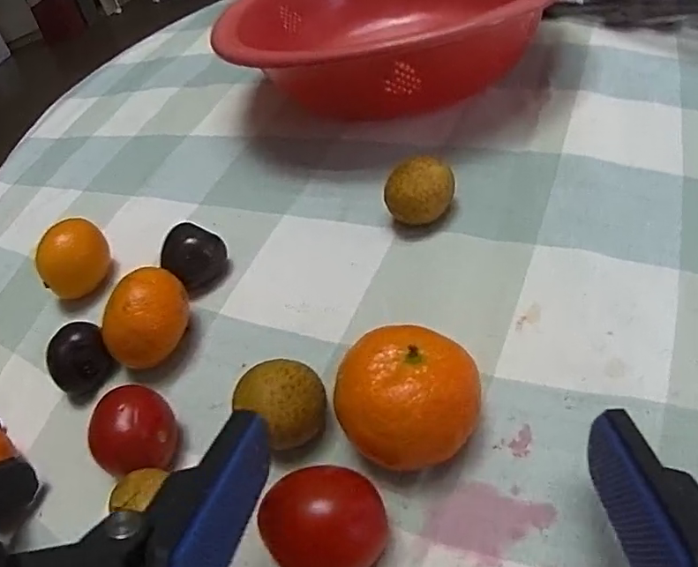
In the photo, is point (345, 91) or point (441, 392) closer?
point (441, 392)

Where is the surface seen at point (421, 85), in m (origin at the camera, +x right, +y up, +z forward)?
(0.031, 0.088, 0.229)

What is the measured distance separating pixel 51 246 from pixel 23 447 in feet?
0.292

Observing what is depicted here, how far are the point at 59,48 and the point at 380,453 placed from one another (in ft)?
10.806

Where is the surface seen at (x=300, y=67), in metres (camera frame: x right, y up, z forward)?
(-0.022, 0.088, 0.209)

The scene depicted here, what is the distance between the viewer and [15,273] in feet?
0.908

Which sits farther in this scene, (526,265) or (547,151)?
(547,151)

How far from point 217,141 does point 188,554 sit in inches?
10.16

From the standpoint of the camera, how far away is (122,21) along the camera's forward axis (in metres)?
2.463

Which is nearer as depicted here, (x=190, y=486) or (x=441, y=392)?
(x=190, y=486)

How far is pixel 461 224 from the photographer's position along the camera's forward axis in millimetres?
204

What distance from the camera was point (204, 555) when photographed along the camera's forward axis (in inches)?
3.09

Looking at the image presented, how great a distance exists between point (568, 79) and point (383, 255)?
14.4 cm

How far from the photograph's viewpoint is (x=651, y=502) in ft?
0.242

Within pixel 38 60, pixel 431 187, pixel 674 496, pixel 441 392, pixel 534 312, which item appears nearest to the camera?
pixel 674 496

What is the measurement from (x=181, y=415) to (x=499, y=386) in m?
0.109

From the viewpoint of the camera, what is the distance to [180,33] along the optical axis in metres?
0.461

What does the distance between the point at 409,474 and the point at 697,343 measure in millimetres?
99

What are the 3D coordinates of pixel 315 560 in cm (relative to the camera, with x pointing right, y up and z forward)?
(-1.0, -6.6, 11.8)

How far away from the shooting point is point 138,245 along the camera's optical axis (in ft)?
0.834

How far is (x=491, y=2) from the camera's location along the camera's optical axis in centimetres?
29.8

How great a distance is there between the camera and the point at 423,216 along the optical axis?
198mm

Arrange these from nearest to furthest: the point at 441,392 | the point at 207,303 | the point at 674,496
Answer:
1. the point at 674,496
2. the point at 441,392
3. the point at 207,303
